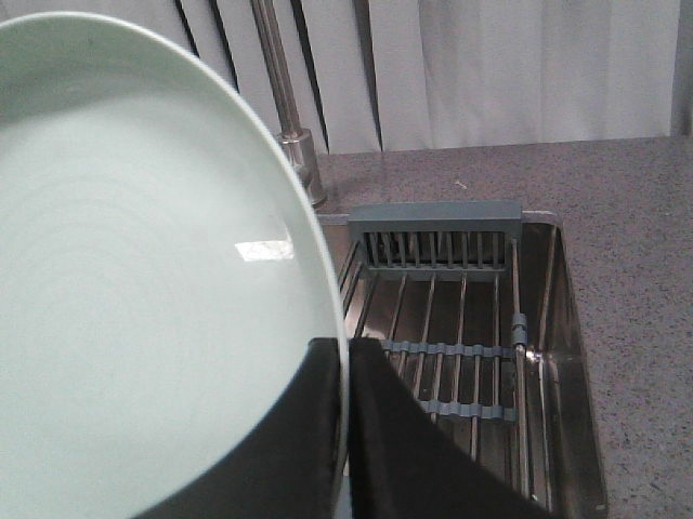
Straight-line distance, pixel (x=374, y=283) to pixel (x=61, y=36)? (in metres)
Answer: ~0.518 m
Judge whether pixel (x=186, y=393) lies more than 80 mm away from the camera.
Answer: yes
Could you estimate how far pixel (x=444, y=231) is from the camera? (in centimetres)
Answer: 59.5 cm, roughly.
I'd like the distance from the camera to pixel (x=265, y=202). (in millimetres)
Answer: Somewhere near 145 mm.
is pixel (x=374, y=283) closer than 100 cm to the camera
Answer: yes
